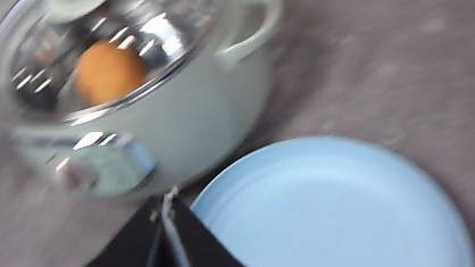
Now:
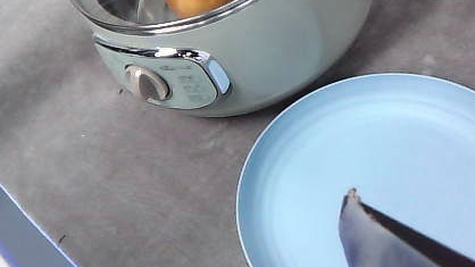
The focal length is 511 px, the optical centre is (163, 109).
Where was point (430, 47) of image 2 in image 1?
[327, 114]
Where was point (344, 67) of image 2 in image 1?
[255, 141]
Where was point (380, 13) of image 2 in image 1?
[278, 90]
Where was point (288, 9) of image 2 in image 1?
[194, 89]
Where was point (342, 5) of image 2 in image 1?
[242, 83]
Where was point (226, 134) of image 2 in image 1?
hidden
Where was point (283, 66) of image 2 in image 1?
[199, 142]
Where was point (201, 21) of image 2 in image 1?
[118, 106]
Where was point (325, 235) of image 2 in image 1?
out of view
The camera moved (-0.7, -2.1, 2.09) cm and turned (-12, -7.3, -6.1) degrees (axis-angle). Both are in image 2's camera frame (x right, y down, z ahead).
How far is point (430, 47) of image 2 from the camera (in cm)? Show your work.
Same point in image 1: (327, 114)
Lens distortion: small
Without the rotation = (327, 114) rotated by (12, 7.3, 6.1) degrees = (410, 26)
Shift in y = 26 - 47 = -21 px
Pixels from centre = 26 - 109 = -83 px
Depth = (focal length * move down - pixels from centre * move ahead) / shift = (511 * (-2.1) - (-83) * 2.09) / (-21) = (-1073.1 - (-173.47)) / (-21) = -899.63 / (-21) = 42.8 cm
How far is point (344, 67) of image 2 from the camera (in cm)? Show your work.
Same point in image 1: (255, 141)
Lens distortion: small
Without the rotation = (255, 141) rotated by (12, 7.3, 6.1) degrees = (327, 46)
Shift in y = 46 - 67 = -21 px
Pixels from centre = 46 - 109 = -63 px
Depth = (focal length * move down - pixels from centre * move ahead) / shift = (511 * (-2.1) - (-63) * 2.09) / (-21) = (-1073.1 - (-131.67)) / (-21) = -941.43 / (-21) = 44.8 cm
